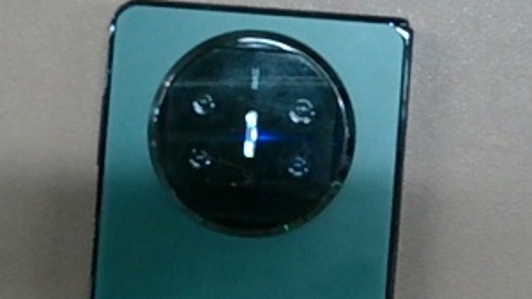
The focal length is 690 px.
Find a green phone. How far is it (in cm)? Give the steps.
Location: (253, 138)
Opposite edges: (93, 254), (391, 275)
Apparent size = √((391 − 93)² + (275 − 254)²) = 299 px
Physical size ≈ 7.0 cm
Distance = focal length × physical size / apparent size = 690 × 7.0 / 299 = 16.2 cm
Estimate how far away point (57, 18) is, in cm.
17.3
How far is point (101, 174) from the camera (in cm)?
16.0
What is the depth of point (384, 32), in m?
0.159
